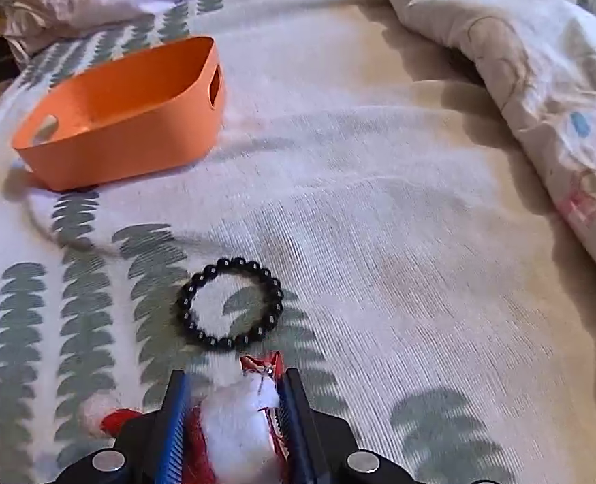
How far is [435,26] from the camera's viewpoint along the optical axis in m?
0.424

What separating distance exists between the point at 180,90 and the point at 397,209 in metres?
0.264

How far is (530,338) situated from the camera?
0.714ft

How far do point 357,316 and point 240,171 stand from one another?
157 millimetres

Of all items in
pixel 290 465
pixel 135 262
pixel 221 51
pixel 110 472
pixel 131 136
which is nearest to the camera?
pixel 110 472

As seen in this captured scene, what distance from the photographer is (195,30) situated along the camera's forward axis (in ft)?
1.835

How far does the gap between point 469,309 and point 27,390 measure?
0.289 metres

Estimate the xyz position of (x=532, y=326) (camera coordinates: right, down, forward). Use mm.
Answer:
(143, 46, 223)

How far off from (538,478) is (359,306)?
0.473 ft

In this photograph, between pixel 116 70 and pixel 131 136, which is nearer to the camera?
pixel 131 136

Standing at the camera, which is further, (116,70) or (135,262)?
(116,70)

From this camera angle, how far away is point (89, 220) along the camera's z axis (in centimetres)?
30.9

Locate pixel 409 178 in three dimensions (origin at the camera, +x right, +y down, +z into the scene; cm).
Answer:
(8.0, -4.6, 29.6)

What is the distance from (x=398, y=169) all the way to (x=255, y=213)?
0.371 feet

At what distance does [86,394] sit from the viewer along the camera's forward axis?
0.738ft

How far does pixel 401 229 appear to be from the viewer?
27.8cm

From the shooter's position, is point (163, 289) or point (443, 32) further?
point (443, 32)

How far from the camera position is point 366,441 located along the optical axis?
182 mm

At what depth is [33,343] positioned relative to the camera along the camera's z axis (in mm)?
256

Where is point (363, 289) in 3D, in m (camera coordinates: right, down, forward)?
(0.040, 0.028, 0.255)

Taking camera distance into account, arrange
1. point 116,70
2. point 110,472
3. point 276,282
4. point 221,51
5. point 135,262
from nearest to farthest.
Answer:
point 110,472 < point 276,282 < point 135,262 < point 116,70 < point 221,51

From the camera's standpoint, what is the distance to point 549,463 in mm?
169

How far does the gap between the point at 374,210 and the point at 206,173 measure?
5.58 inches
